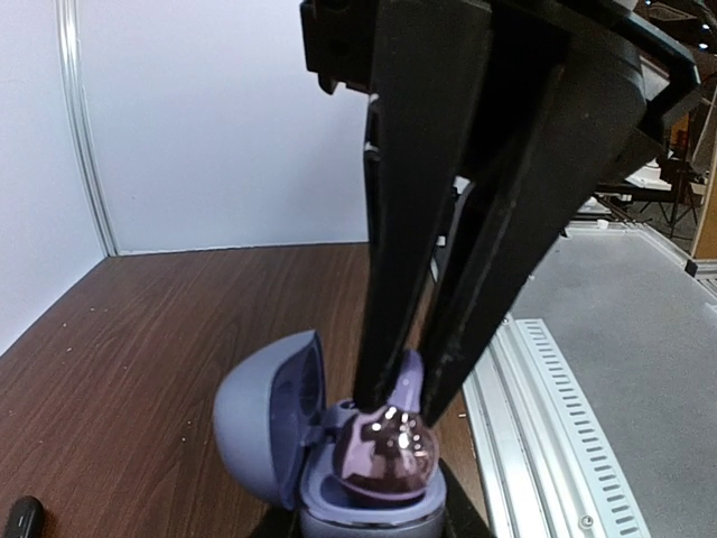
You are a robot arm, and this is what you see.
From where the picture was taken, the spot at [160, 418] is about 0.337 meters away.
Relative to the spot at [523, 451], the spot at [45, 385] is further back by 0.072 meters.
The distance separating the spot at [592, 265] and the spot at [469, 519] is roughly 0.645 meters.
